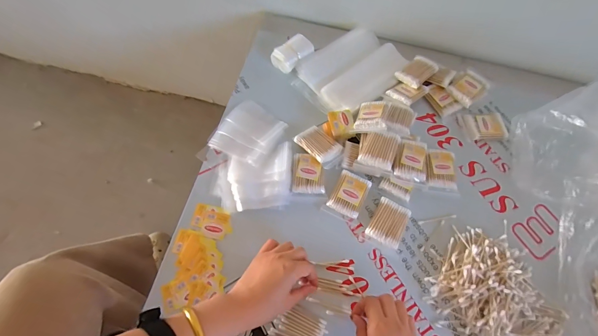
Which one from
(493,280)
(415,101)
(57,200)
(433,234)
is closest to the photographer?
(493,280)

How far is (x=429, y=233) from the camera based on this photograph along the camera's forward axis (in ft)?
1.714

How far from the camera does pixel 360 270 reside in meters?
0.499

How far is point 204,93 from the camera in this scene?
1.086m

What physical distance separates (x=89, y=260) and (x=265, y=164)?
1.060 feet

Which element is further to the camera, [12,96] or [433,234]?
[12,96]

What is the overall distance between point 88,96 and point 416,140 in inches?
42.67

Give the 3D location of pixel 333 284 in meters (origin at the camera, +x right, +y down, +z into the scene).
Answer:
(0.054, 0.181, 0.483)

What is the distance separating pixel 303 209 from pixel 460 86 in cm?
40.8

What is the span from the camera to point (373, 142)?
532 millimetres

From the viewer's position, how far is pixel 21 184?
955 mm

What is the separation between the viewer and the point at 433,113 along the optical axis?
0.619 metres

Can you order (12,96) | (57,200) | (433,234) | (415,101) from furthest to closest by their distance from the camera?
1. (12,96)
2. (57,200)
3. (415,101)
4. (433,234)

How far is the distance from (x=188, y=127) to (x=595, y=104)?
3.320ft

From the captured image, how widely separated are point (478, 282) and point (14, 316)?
61.9cm

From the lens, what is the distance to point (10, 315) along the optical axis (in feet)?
1.240

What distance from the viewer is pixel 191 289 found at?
1.559 feet

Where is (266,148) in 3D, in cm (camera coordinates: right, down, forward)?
(-5.7, -3.5, 55.8)

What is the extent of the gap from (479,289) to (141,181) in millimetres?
943

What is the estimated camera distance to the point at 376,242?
51.3cm

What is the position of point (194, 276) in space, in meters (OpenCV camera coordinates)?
(-0.160, 0.166, 0.481)

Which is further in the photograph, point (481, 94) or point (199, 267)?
point (481, 94)

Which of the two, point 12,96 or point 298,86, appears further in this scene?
point 12,96
